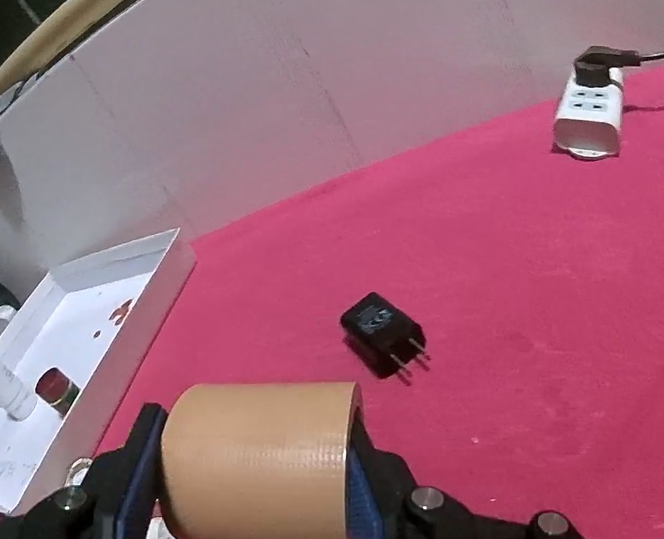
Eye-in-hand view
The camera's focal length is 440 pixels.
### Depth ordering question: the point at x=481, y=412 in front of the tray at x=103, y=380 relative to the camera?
yes

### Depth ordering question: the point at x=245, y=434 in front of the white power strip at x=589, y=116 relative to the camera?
yes

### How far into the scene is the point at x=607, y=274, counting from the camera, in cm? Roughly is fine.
Depth: 21 centimeters.

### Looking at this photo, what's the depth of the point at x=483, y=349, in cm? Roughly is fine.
22 centimeters.

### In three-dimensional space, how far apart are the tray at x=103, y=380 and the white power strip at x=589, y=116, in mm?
415 millimeters or so.

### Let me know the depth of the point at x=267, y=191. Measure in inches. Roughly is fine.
Estimated at 17 inches.

